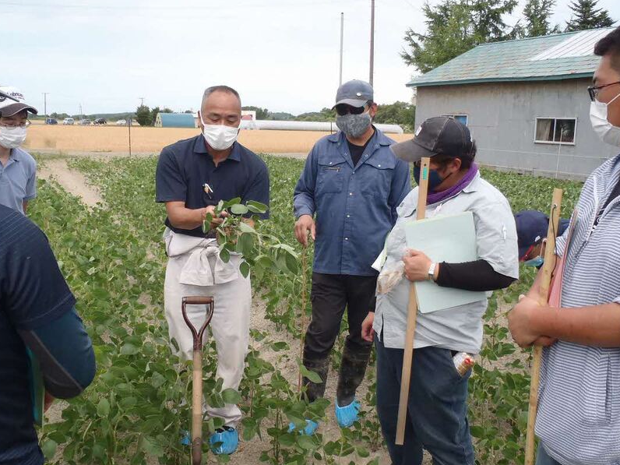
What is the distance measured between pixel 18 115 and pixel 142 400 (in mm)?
1947

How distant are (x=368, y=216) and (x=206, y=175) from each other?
0.94 meters

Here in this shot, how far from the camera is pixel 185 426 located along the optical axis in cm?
296

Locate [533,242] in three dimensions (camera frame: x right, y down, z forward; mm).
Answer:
(954, 43, 2496)

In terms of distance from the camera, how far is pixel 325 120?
231 feet

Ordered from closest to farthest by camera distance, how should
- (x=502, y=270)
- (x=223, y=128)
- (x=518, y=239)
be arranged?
(x=502, y=270) → (x=518, y=239) → (x=223, y=128)

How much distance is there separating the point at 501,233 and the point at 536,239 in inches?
17.3

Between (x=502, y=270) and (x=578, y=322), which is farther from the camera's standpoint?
(x=502, y=270)

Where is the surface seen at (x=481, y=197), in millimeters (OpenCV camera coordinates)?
(640, -131, 2178)

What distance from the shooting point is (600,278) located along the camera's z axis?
1.51m

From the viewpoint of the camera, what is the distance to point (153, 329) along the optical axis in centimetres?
320

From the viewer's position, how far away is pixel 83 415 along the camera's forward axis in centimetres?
267

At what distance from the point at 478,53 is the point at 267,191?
21788 mm

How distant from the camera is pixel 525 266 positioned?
5.64 meters

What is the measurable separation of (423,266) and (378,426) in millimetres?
1474

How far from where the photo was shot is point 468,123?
68.1 ft

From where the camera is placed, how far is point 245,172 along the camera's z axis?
10.2 ft

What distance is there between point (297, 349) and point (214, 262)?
201 cm

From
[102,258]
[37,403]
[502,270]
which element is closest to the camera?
[37,403]

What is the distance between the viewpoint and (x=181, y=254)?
303 cm

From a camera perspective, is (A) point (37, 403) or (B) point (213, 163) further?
(B) point (213, 163)

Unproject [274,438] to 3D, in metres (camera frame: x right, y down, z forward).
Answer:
(-0.19, 1.09, 3.08)

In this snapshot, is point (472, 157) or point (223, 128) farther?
point (223, 128)
